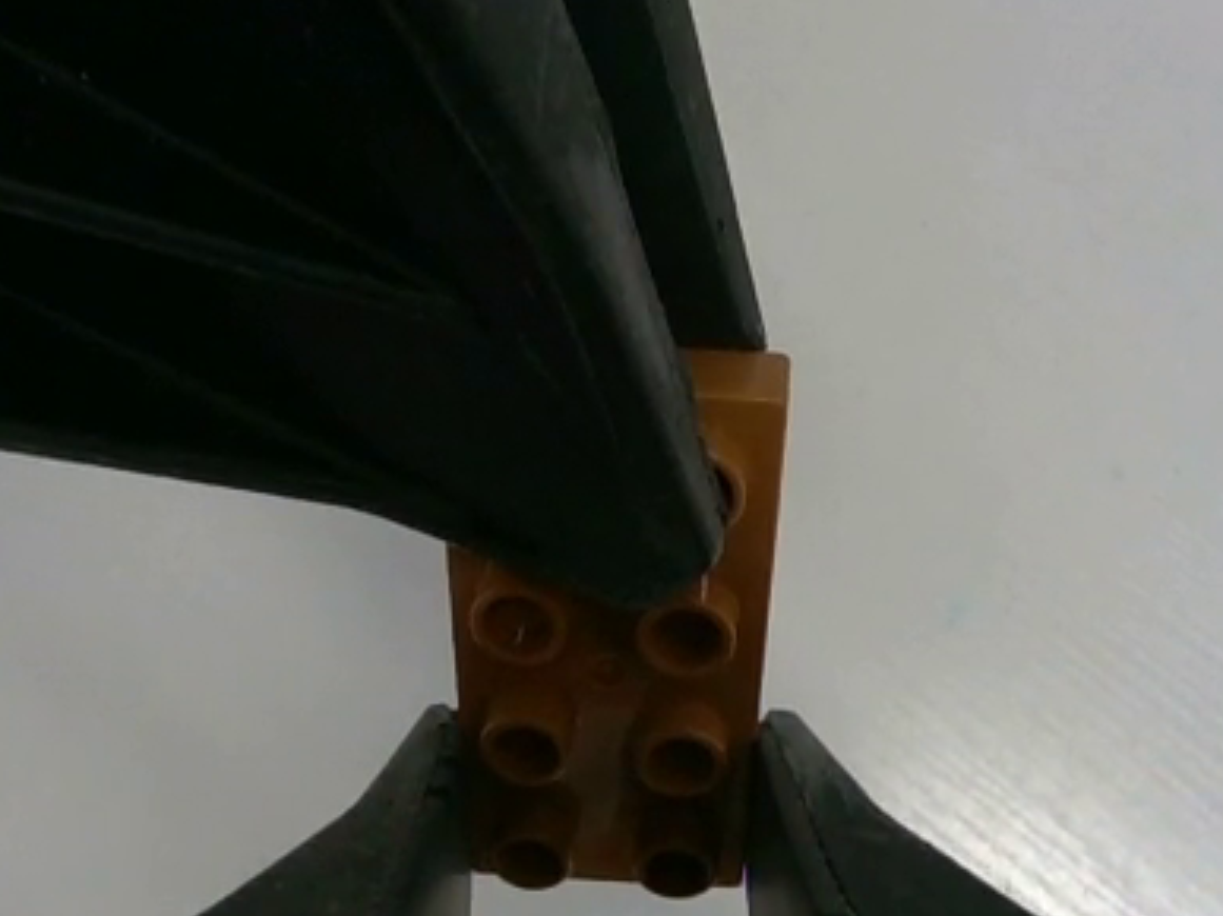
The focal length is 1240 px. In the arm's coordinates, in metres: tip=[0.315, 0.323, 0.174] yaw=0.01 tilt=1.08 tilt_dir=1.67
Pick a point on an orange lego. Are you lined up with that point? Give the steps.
Orange lego: at (605, 715)
Where the gripper would land, going straight down: (602, 742)
Error right in the picture ≈ 0.004 m
Error up in the picture ≈ 0.001 m
Picture right, in the arm's axes = (cos(yaw), sin(yaw)) = (cos(0.01), sin(0.01)) = (1.000, 0.010)
Picture up, in the arm's axes = (-sin(yaw), cos(yaw)) = (-0.010, 1.000)
Move = error right * picture right + error up * picture up = 0.004 * (1.000, 0.010) + 0.001 * (-0.010, 1.000) = (0.004, 0.001) m
New position = tip + move = (0.315, 0.323) + (0.004, 0.001) = (0.319, 0.324) m
Distance to move = sqrt(0.004^2 + 0.001^2) = 0.004 m
Lined up (within 0.02 m)? 0.004 < 0.02, so yes
